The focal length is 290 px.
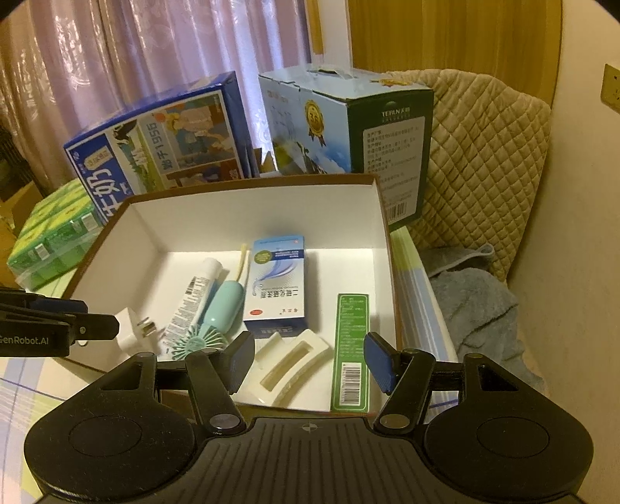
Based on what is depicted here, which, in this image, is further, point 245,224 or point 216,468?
point 245,224

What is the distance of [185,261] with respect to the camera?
1.340ft

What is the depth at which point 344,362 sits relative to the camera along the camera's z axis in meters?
0.230

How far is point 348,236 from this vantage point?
36.9 centimetres

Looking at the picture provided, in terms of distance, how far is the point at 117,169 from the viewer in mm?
345

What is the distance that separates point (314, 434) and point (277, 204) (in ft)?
1.019

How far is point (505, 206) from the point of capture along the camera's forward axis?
0.535 m

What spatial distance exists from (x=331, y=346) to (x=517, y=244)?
0.603 meters

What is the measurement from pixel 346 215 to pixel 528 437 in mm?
318

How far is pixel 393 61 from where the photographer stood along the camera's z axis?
1.274 feet

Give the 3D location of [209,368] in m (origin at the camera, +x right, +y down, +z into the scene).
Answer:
(-0.031, 0.031, 0.083)

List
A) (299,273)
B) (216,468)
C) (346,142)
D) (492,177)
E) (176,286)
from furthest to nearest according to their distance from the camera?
(492,177), (176,286), (299,273), (346,142), (216,468)

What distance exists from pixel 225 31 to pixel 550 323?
60.04 inches

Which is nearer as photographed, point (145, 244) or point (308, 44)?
point (145, 244)

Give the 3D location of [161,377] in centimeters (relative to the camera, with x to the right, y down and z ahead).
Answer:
(-4.8, 3.5, 8.0)

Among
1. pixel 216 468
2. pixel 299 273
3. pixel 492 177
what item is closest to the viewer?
pixel 216 468

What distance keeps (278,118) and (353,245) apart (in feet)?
0.778

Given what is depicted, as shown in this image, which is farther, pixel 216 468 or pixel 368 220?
pixel 368 220

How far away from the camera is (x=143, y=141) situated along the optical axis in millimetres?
320

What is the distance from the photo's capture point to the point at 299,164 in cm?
42.7

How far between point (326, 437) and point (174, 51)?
4.756 feet

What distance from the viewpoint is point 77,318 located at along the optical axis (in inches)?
5.65

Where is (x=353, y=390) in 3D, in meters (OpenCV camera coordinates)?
(0.034, 0.096, 0.213)
